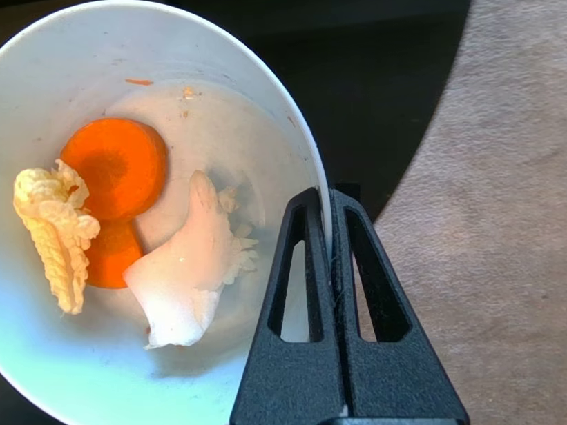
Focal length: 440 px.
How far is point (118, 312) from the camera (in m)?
0.169
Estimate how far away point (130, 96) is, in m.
0.161
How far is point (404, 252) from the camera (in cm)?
75.5
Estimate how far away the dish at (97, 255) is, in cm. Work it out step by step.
True span ≈ 12.0 cm
Endpoints: (21, 392), (223, 31)
Apparent span = √((223 − 21)² + (392 − 31)²) = 414 px
Depth = focal length × true span / apparent span = 440 × 12.0 / 414 = 12.8 cm
